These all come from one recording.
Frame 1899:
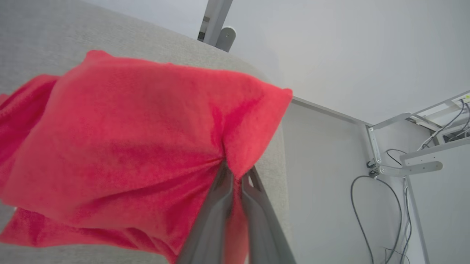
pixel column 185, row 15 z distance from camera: 40.4 cm
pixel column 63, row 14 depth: 21.8 cm
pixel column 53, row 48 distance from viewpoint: 19.2 cm
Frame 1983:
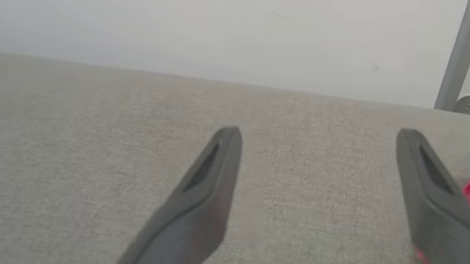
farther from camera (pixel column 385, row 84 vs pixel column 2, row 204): pixel column 385, row 84
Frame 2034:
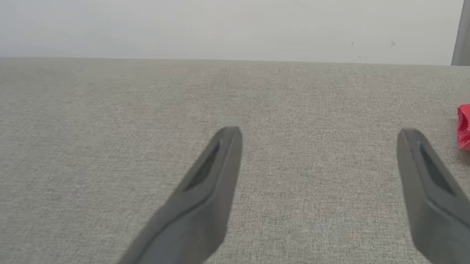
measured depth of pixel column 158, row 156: 30.1 cm
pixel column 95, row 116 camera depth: 35.5 cm
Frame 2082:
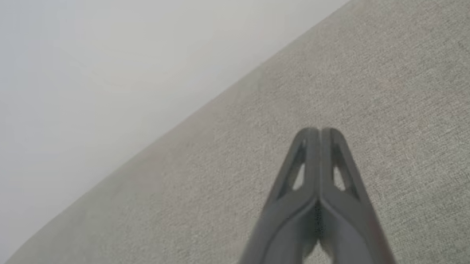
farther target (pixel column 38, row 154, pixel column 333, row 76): pixel column 38, row 154
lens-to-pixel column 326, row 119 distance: 26.6 cm
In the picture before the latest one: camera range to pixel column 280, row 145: 29.8 cm
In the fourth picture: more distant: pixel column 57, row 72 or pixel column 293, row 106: pixel column 57, row 72
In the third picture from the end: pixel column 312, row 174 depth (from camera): 29.1 cm
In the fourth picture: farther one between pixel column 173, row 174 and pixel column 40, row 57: pixel column 40, row 57
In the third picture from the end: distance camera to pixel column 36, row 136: 32.6 cm
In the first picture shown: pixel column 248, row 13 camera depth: 45.9 cm
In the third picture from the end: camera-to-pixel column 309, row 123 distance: 34.5 cm
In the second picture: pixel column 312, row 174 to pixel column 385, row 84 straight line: 31.6 cm
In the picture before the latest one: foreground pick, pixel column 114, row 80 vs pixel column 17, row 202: pixel column 17, row 202
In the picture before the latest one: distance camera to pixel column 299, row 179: 26.9 cm
